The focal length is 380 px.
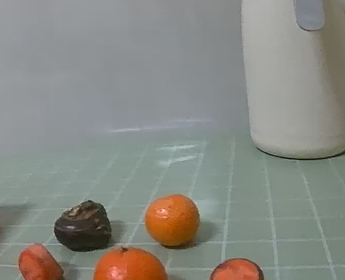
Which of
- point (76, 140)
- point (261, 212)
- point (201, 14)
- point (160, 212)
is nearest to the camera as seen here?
point (160, 212)

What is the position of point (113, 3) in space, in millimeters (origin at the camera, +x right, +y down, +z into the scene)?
(-81, -201, 533)

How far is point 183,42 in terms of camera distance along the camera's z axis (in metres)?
0.529

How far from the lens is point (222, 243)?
266 mm

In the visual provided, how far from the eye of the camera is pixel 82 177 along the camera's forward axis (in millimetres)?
440

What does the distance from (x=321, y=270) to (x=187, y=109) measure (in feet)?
1.190

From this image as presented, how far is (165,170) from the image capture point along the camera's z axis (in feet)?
1.394

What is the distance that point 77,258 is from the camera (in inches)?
10.59

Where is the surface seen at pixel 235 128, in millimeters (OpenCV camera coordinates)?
(89, -18, 544)

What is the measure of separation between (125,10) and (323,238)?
0.415 meters

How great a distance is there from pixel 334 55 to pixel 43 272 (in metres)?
0.338

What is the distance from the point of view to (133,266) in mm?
194

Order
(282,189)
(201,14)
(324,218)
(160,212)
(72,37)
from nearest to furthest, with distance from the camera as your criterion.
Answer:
(160,212), (324,218), (282,189), (201,14), (72,37)

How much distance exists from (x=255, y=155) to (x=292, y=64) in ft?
0.388

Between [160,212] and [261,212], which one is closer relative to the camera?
[160,212]

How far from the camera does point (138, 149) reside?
1.691ft

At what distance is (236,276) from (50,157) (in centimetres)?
41.7

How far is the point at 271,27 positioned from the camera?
376 mm

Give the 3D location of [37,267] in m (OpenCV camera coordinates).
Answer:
(-0.086, 0.079, 0.225)

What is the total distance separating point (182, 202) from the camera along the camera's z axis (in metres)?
0.264

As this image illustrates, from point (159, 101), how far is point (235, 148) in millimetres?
145

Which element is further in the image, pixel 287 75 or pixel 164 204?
pixel 287 75

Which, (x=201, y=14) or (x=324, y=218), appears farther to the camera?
(x=201, y=14)
